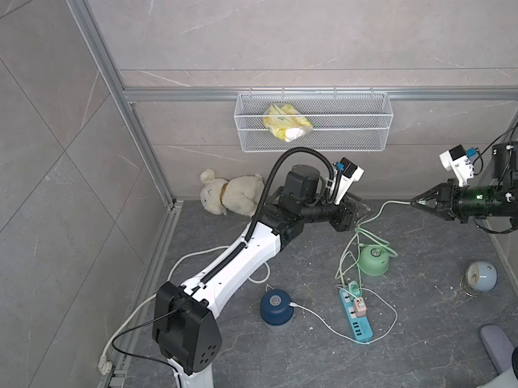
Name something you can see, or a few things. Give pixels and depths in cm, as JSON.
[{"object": "teal power strip", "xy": [361, 330], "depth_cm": 87.6}, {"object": "thin white USB cable", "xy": [394, 309], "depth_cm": 93.9}, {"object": "white wire mesh basket", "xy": [334, 126], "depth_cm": 90.6}, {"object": "yellow crumpled bag", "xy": [284, 121], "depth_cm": 86.6}]
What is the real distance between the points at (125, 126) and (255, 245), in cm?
72.5
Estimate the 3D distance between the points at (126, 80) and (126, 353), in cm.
78.9
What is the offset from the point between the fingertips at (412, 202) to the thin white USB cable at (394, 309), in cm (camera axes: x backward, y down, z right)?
-24.7, 29.4, 2.8
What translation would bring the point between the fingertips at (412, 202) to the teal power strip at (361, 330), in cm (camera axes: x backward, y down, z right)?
-18.4, 33.4, -7.8
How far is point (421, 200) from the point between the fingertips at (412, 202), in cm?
2.2
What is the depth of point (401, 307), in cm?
95.4
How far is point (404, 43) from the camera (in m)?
0.842
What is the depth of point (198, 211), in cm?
118.8
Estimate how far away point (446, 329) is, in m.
0.907
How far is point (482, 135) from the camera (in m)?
1.065
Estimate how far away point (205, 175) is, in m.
1.141
